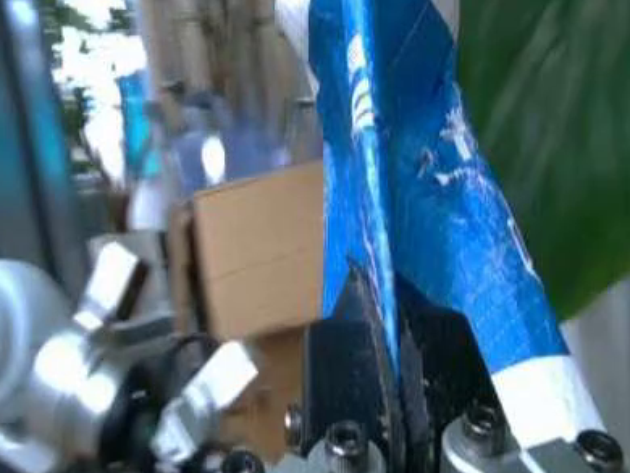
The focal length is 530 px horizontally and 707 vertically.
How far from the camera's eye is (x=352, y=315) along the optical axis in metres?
0.125

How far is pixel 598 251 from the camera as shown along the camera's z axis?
20.7 cm

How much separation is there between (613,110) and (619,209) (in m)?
0.031

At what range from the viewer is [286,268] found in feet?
2.399

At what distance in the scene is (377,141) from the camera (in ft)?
0.435

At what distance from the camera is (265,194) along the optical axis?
0.750 meters

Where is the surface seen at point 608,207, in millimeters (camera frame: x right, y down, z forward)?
(115, -8, 205)

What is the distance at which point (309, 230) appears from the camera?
74.8cm

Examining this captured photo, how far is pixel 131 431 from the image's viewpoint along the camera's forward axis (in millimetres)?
419

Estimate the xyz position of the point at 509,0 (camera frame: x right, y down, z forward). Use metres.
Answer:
(0.105, -0.094, 0.287)

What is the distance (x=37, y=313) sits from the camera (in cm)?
42.3

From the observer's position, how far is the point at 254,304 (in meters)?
0.714

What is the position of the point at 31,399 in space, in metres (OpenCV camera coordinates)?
(-0.229, 0.099, 0.416)
